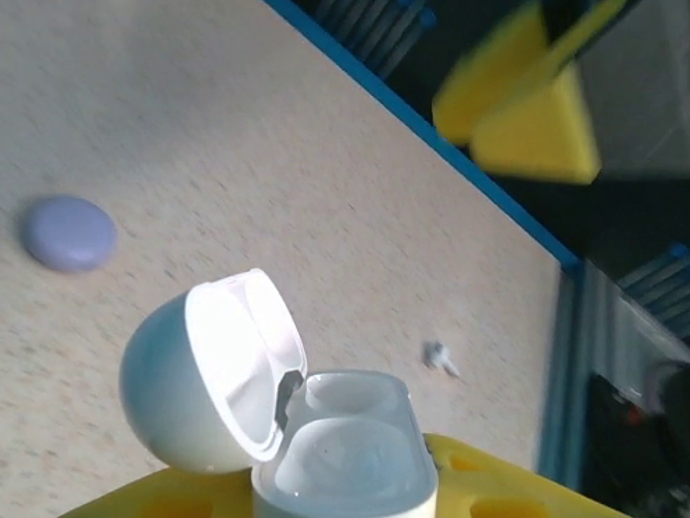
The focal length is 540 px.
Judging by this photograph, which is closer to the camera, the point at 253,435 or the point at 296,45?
the point at 253,435

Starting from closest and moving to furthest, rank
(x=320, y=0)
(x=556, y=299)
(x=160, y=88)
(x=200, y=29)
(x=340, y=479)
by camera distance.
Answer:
(x=340, y=479), (x=160, y=88), (x=200, y=29), (x=556, y=299), (x=320, y=0)

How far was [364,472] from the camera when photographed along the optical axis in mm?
62

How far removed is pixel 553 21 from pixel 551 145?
3.47 inches

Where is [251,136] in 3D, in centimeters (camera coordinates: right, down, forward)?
(-8.3, -10.9, 48.3)

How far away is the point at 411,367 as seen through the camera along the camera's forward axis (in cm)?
43.0

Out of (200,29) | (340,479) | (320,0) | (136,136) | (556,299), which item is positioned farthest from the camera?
(320,0)

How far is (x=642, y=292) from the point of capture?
727 mm

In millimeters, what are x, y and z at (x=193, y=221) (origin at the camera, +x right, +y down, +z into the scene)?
(-110, -27, 391)

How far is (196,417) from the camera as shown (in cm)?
6.1

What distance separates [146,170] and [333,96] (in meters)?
0.27

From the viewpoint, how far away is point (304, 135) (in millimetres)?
529

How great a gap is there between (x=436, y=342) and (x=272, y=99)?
0.28 m

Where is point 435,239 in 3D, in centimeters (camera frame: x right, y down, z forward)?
(9.1, -1.9, 55.1)

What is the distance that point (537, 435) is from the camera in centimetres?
46.8

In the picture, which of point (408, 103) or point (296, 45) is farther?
point (408, 103)

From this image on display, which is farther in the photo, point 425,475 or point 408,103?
point 408,103

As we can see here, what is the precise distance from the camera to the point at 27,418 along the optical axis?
26.1 centimetres

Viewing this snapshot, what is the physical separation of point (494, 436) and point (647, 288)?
1.356 feet

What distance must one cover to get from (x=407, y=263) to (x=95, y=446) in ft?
1.02

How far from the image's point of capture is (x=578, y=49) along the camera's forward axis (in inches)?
6.31

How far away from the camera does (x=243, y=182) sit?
444 millimetres

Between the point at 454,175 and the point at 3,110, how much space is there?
1.536ft
